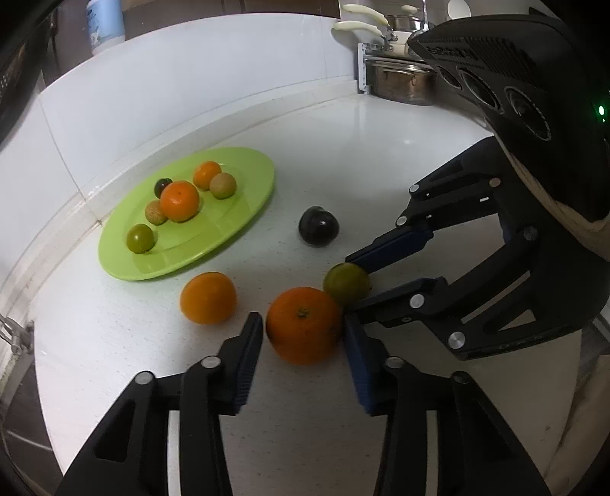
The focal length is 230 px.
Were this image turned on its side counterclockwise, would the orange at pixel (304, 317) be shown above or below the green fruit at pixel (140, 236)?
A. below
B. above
B
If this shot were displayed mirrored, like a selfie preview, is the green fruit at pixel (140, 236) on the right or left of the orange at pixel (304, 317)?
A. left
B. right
B
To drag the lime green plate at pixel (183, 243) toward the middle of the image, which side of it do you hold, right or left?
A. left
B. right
B
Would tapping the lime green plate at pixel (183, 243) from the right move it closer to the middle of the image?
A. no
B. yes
A
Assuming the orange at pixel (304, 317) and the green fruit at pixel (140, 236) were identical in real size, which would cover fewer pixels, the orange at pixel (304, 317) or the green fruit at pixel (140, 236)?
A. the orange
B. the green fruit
B
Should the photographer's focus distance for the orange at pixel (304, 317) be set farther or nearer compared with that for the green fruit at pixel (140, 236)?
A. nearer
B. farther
A
